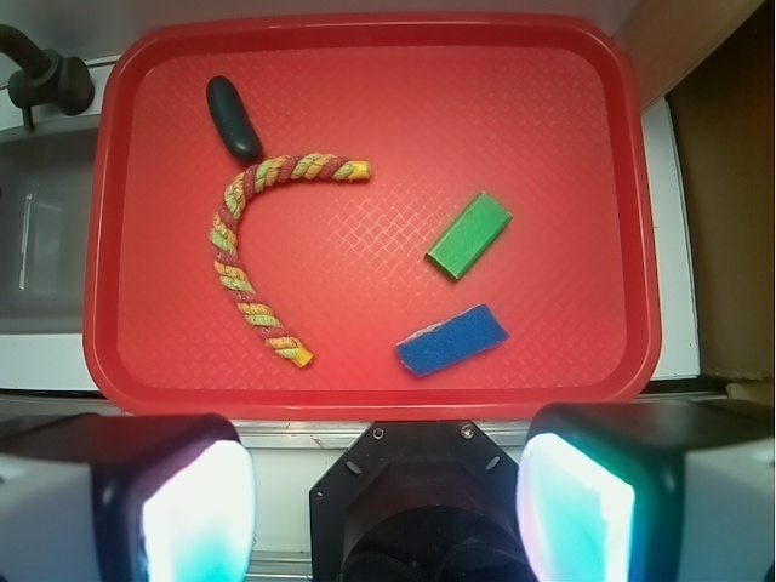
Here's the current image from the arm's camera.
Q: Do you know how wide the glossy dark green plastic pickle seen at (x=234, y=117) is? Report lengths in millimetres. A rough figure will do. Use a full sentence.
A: A grasp on the glossy dark green plastic pickle seen at (x=234, y=117) requires a jaw opening of about 25mm.
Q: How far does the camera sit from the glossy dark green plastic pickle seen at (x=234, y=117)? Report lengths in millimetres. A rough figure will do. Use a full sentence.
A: The glossy dark green plastic pickle seen at (x=234, y=117) sits 293mm from the camera.
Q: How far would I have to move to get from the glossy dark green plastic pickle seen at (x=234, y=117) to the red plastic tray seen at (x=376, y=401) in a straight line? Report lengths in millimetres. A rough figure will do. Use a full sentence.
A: The straight-line distance between the glossy dark green plastic pickle seen at (x=234, y=117) and the red plastic tray seen at (x=376, y=401) is 233mm.
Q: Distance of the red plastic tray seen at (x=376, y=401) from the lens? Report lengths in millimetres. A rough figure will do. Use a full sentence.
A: Measured from the camera, the red plastic tray seen at (x=376, y=401) is 278mm away.
